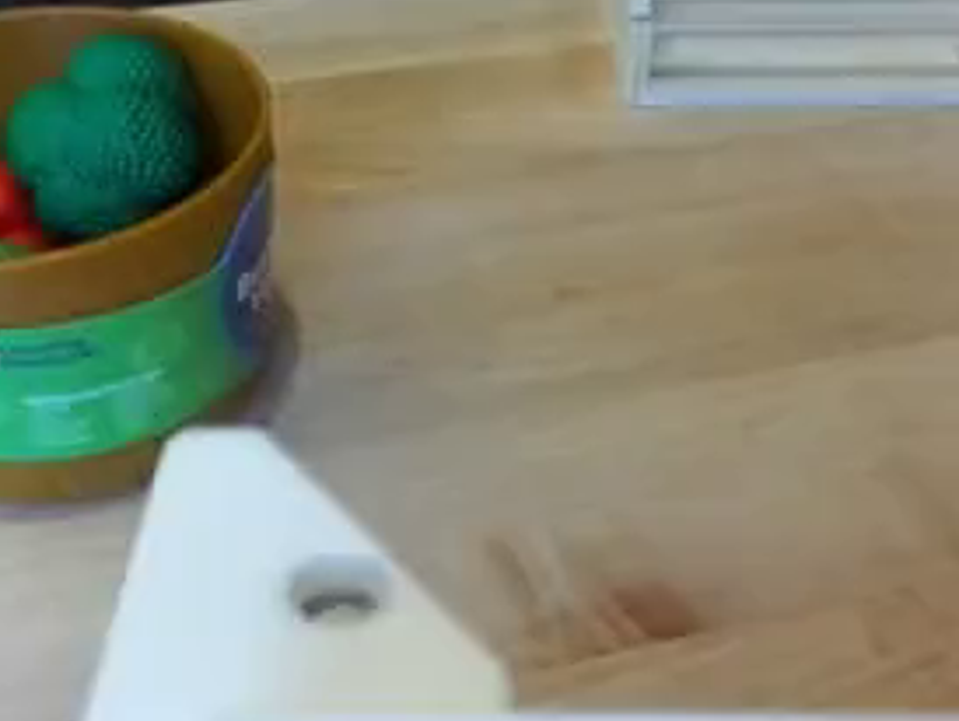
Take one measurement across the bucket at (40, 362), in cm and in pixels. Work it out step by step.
Physical span ≈ 15.4 cm
Edges: (10, 15), (10, 498)
Apparent span = 498 - 15 = 483 px
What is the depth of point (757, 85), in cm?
55.6
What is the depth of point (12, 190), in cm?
38.2
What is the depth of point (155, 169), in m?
0.373
